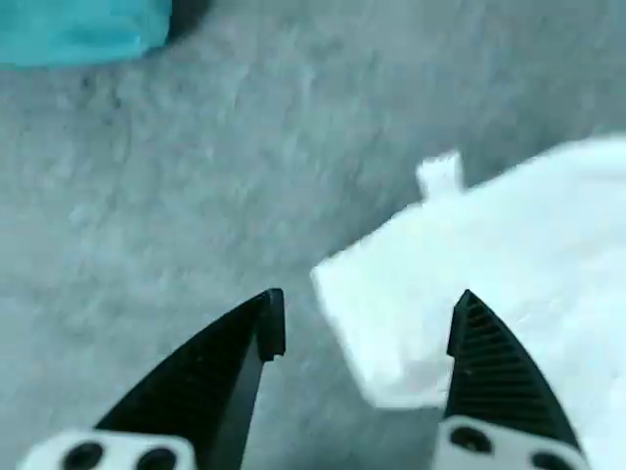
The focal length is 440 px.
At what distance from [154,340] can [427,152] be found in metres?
0.13

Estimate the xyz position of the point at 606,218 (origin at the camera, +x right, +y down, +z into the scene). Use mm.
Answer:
(122, -4, 178)

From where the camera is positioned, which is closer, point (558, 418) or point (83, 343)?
point (558, 418)

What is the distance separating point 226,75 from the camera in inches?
6.35

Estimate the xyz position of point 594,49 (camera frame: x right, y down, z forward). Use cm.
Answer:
(10.8, -6.6, 16.4)

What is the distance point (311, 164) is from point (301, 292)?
53 millimetres

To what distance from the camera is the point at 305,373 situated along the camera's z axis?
0.19 metres

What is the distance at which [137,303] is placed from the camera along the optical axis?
18.0cm

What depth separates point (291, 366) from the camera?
7.54 inches

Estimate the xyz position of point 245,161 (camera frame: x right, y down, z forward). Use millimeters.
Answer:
(-22, -26, 169)

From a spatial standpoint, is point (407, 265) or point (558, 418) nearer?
point (558, 418)

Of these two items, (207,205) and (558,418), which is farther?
(207,205)

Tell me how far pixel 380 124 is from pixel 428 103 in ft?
0.06

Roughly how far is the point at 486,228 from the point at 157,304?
0.14 metres

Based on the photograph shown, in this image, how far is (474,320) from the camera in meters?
0.11

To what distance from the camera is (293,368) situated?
19.2cm

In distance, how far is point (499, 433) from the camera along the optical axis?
77 mm

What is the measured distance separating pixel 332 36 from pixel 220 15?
1.57 inches

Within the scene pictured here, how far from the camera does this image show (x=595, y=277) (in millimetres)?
185

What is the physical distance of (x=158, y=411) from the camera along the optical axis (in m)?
0.08
